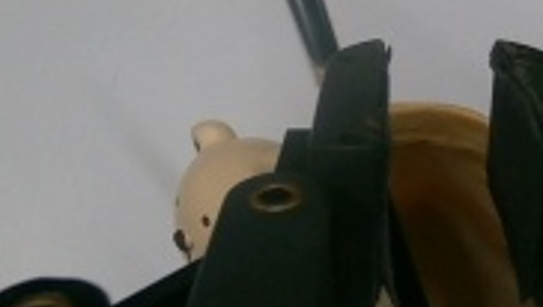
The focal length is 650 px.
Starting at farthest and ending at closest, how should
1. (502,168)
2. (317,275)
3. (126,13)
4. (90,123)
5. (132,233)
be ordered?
(126,13), (90,123), (132,233), (502,168), (317,275)

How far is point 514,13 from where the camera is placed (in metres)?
0.233

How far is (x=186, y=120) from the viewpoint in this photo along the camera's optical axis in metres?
0.246

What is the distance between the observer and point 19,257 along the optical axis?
236 mm

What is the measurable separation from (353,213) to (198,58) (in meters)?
0.190

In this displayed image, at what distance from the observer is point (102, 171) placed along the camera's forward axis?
24.4cm

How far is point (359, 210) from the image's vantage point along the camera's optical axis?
78 mm

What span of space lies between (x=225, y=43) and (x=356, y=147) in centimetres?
19.0

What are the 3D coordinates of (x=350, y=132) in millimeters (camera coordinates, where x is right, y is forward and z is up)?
(10, 80, 3)

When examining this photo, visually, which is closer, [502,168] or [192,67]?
[502,168]

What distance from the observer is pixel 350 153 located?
77 mm

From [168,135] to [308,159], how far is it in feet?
0.563

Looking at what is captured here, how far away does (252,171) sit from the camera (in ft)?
0.301

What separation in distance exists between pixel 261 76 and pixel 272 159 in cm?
15.8

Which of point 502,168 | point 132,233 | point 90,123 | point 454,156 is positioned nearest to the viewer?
point 502,168

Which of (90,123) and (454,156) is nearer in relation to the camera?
(454,156)

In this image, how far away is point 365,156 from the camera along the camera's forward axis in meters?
0.077

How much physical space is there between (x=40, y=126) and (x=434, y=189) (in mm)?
167

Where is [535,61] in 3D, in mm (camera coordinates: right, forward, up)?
(39, 92, 14)

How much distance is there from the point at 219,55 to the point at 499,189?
0.575 ft

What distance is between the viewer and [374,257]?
3.13 inches

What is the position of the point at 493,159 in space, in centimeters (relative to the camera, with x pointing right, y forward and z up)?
(3.7, 10.5, -0.1)
